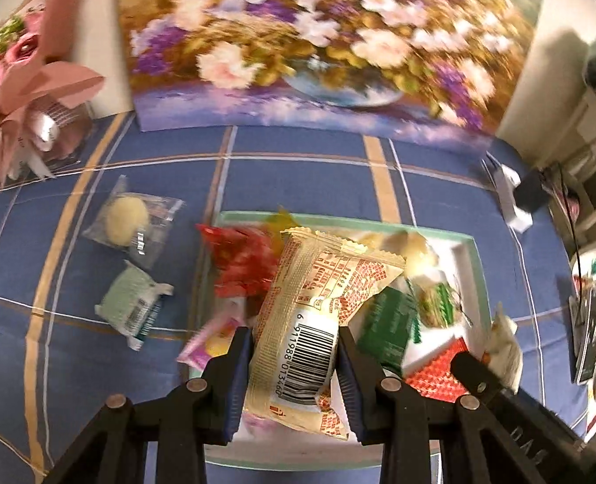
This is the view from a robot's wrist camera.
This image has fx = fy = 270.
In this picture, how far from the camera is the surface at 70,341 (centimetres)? 20.6 cm
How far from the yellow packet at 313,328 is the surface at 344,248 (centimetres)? 3.5 cm
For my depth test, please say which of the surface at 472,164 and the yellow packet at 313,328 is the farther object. The surface at 472,164
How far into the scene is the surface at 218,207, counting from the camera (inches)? 11.8 in
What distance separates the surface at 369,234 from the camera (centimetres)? 27.9 cm
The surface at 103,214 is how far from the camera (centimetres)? 25.4 cm
